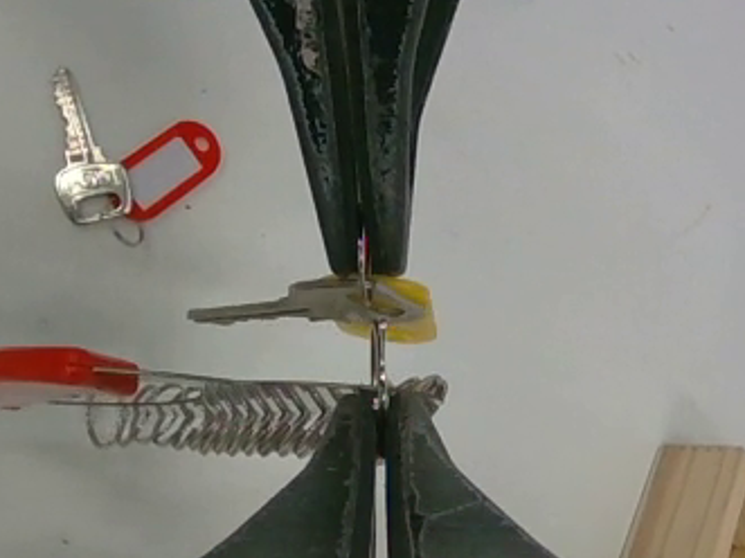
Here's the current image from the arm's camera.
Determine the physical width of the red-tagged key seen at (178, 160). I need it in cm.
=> 2.2 cm.
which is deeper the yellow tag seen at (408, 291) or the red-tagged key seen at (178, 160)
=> The red-tagged key.
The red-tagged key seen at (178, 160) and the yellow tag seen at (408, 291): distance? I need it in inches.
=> 7.4 in.
